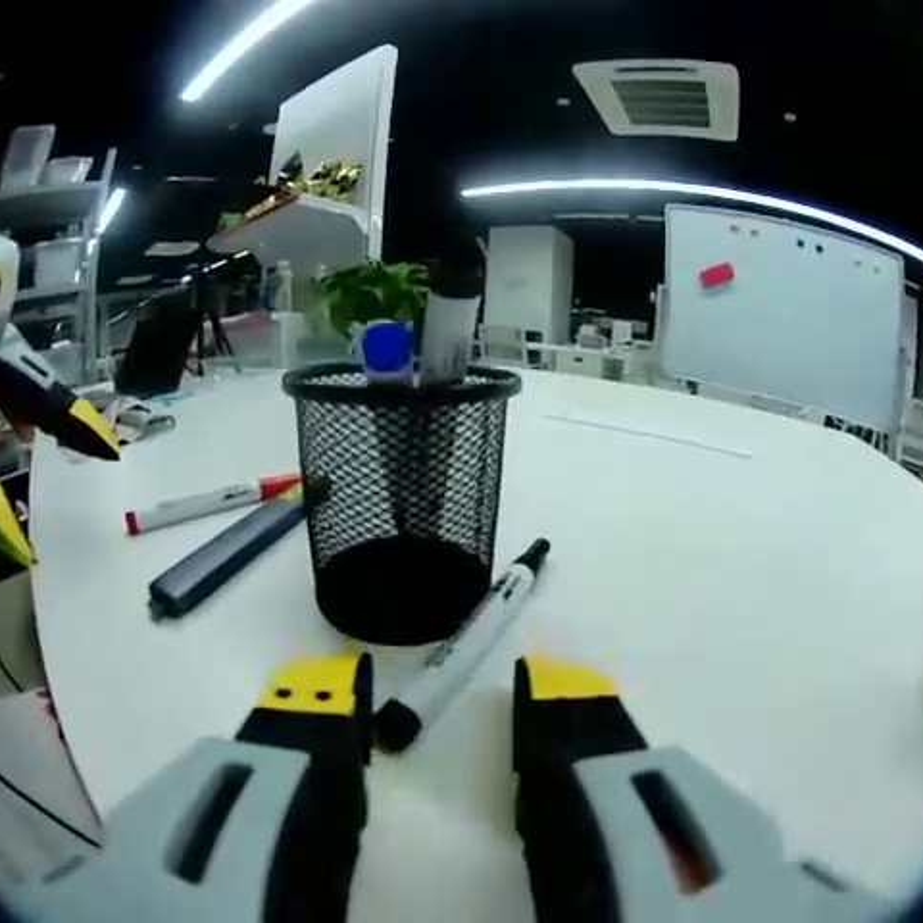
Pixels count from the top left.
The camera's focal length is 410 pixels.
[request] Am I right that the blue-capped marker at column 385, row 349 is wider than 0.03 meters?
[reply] no
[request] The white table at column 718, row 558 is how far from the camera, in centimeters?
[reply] 19.7 centimeters
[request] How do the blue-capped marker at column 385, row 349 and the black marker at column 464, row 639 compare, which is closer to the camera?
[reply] the blue-capped marker
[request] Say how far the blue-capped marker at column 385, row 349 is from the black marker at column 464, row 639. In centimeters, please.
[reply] 9.9 centimeters
